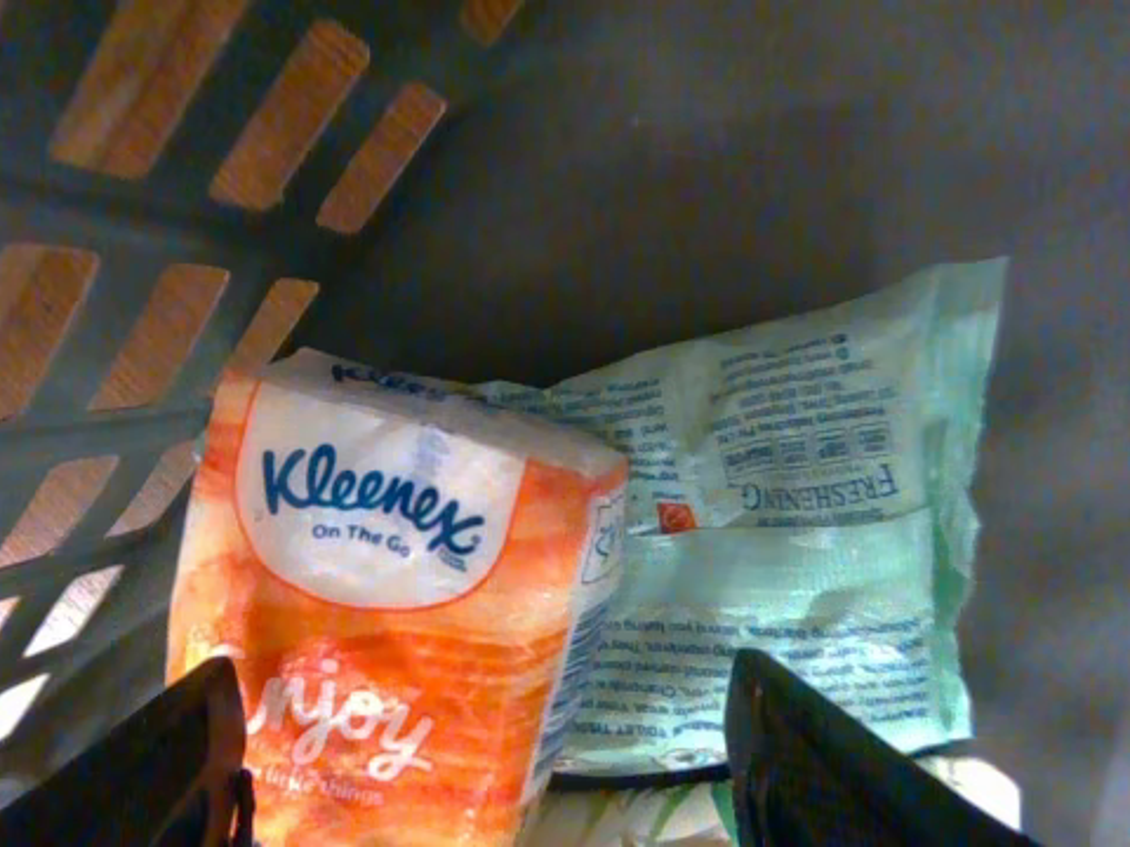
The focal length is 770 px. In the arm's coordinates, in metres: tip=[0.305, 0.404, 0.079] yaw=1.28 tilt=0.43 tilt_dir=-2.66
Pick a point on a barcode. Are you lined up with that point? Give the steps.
Barcode: at (589, 627)
Where the gripper would land: (483, 694)
Gap right in the image ≈ 0.011 m
Gap up in the image ≈ 0.005 m
Image right, in the arm's axes = (cos(yaw), sin(yaw)) = (cos(1.28), sin(1.28)) = (0.287, 0.958)
Image up, in the arm's axes = (-sin(yaw), cos(yaw)) = (-0.958, 0.287)
Move = gap right × image right + gap up × image up = 0.011 × (0.287, 0.958) + 0.005 × (-0.958, 0.287) = (-0.002, 0.012) m
Goal = tip + move = (0.305, 0.404) + (-0.002, 0.012) = (0.303, 0.416) m
Length of the move = √((-0.002)² + 0.012²) = 0.012 m
Lined up (within 0.02 m)? 0.012 < 0.02, so yes
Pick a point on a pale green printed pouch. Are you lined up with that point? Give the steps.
Pale green printed pouch: at (794, 424)
Where the gripper would land: (483, 694)
Gap right in the image ≈ 0.036 m
Gap up in the image ≈ 0.033 m
Image right, in the arm's axes = (cos(yaw), sin(yaw)) = (cos(1.28), sin(1.28)) = (0.287, 0.958)
Image up, in the arm's axes = (-sin(yaw), cos(yaw)) = (-0.958, 0.287)
Move = gap right × image right + gap up × image up = 0.036 × (0.287, 0.958) + 0.033 × (-0.958, 0.287) = (-0.021, 0.044) m
Goal = tip + move = (0.305, 0.404) + (-0.021, 0.044) = (0.284, 0.448) m
Length of the move = √((-0.021)² + 0.044²) = 0.049 m
Lined up (within 0.02 m)? 0.049 ≥ 0.02, so no
